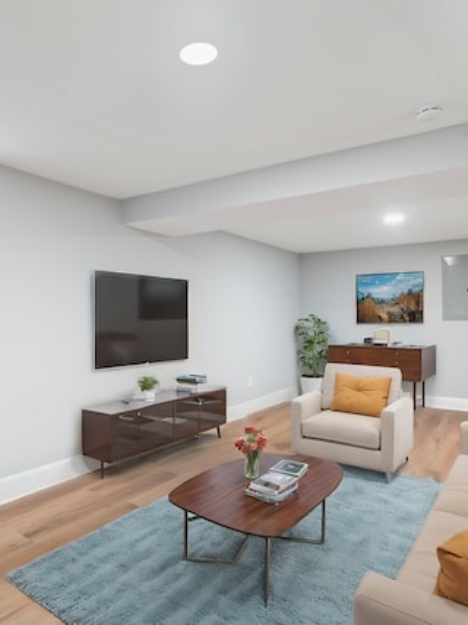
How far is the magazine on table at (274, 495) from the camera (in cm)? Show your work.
Opposite edges: (244, 490), (296, 490)
Physical size ≈ 27.2 cm
Size in the image = 296 − 244 = 52 px
Focal length ≈ 460 px
Distance = focal length × physical size ÷ size in the image = 460 × 27.2 ÷ 52 = 240.6 cm
